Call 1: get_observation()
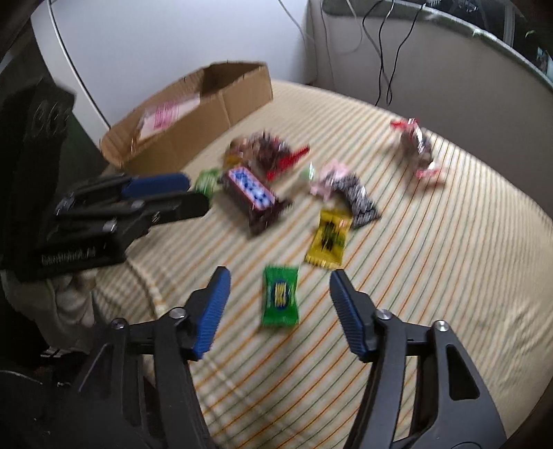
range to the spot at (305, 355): 0.122 meters
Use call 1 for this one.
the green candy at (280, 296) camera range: 0.142 meters
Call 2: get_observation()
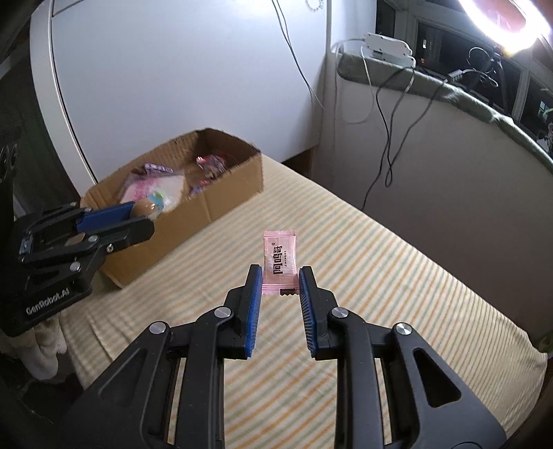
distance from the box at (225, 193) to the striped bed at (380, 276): 0.209 meters
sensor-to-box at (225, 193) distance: 0.256 meters
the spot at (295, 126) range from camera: 0.561 meters
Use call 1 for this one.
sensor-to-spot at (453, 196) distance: 0.166 meters
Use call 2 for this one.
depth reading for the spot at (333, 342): 0.066 meters
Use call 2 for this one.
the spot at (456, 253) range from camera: 0.438 meters
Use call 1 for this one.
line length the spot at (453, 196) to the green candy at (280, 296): 0.199 meters
